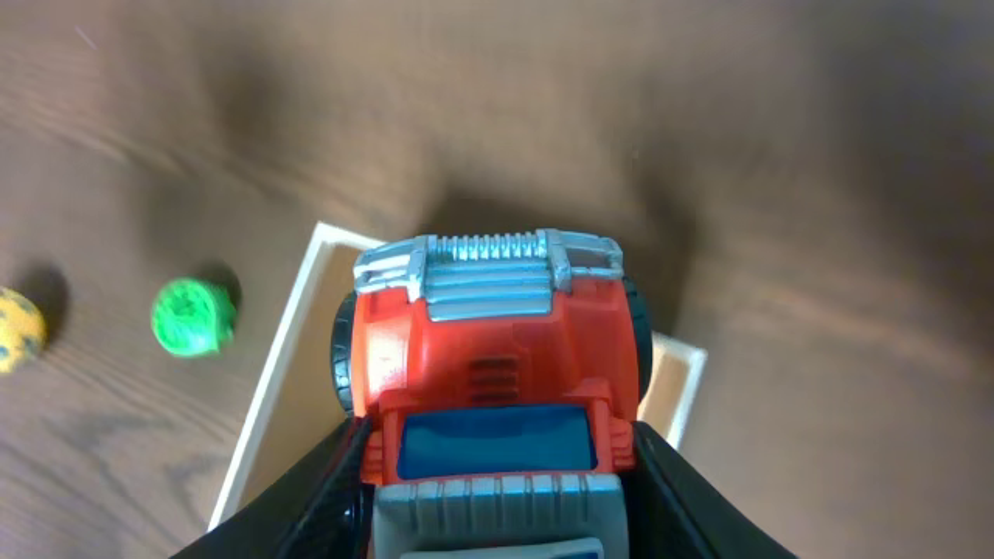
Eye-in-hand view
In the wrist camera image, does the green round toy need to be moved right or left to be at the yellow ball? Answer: left
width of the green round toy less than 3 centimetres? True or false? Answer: false
